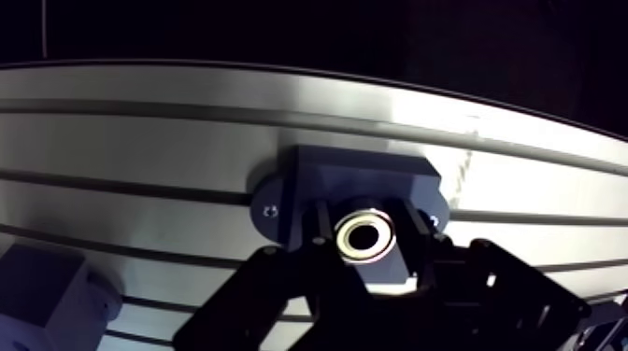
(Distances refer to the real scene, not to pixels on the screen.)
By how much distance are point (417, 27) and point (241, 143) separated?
0.369 ft

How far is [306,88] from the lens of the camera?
178 millimetres

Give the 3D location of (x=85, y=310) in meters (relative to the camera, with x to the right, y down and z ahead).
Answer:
(-0.158, 0.097, 0.217)

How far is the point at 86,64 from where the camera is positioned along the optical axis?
6.51 inches

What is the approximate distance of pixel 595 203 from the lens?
0.221 m

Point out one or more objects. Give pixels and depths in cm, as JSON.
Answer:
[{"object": "table", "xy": [187, 131], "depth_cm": 18.5}, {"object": "bearing", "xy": [366, 237], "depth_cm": 18.3}, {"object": "dark housing", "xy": [360, 175], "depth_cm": 17.5}]

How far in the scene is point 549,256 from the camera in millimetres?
242

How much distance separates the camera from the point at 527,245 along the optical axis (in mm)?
234

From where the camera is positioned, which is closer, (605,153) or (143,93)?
(143,93)

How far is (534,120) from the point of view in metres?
0.188

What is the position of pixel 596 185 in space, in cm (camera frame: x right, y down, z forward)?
(23.6, 0.5, 21.3)

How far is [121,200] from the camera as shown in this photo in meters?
0.203

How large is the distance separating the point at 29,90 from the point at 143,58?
0.267ft

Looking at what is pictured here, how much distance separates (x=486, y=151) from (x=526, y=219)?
7.7 cm

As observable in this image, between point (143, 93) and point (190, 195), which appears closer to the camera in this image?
point (143, 93)

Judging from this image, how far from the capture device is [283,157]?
0.194 m

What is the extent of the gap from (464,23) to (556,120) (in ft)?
0.312

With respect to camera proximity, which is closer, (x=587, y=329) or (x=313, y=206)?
(x=313, y=206)
